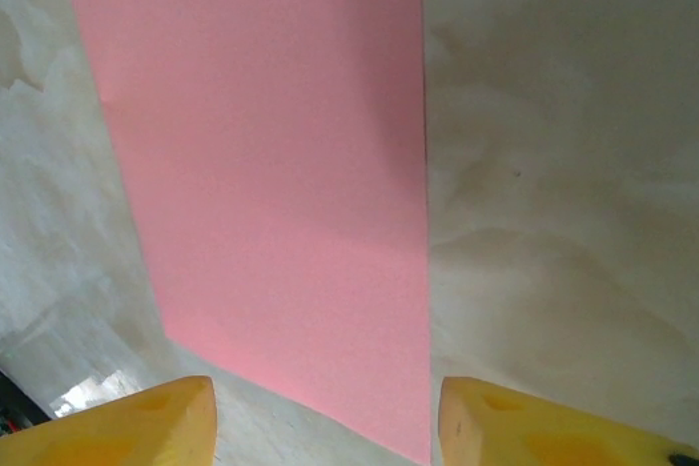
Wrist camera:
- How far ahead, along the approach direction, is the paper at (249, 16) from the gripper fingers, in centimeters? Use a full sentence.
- Ignoring sideways offset, the paper at (249, 16) is ahead of the fingertips along the approach axis by 3.7 cm.
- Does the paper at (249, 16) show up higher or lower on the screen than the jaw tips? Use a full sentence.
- The paper at (249, 16) is higher in the 2D image.
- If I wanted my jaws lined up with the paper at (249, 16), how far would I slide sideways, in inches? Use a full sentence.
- The left/right displacement of the paper at (249, 16) relative to the tool tip is 0.6 in left.
